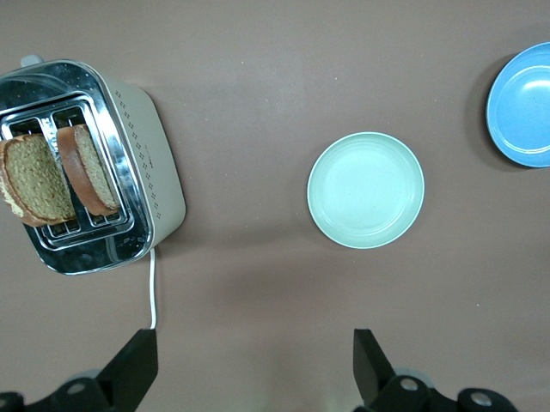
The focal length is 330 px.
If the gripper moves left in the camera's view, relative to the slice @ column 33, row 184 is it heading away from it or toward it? Toward it
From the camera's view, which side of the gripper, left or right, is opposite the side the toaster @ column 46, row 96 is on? Right
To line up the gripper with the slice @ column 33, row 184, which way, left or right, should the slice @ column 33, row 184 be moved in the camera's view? Right
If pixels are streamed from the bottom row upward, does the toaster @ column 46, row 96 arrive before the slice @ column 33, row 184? No
